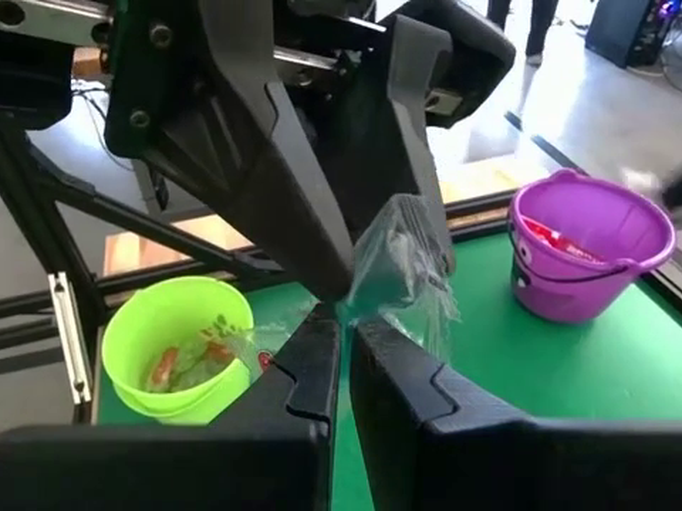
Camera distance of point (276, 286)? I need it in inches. 25.3 inches
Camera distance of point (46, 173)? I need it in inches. 17.5 inches
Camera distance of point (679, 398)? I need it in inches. 20.6 inches
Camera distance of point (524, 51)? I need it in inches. 135.2 inches
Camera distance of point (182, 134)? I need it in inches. 4.7 inches
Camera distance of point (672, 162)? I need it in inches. 94.1 inches
